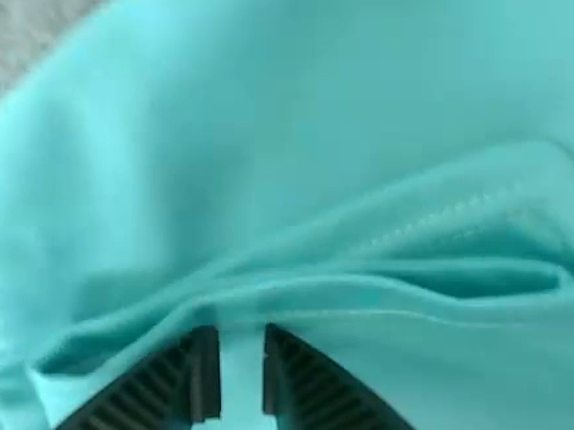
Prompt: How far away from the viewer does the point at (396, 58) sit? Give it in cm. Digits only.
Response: 12.6

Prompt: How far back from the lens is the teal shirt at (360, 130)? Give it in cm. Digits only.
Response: 12.5

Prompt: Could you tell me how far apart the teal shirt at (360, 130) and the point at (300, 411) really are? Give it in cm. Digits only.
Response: 5.8

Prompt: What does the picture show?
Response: A close-up of teal fabric with folds and stitched seams, with dark gripper fingers at the bottom edge.

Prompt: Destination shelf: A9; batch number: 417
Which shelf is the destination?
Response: The destination shelf is A9.

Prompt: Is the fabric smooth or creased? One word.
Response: Creased

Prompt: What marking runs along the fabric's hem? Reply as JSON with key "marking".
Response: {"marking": "stitching"}

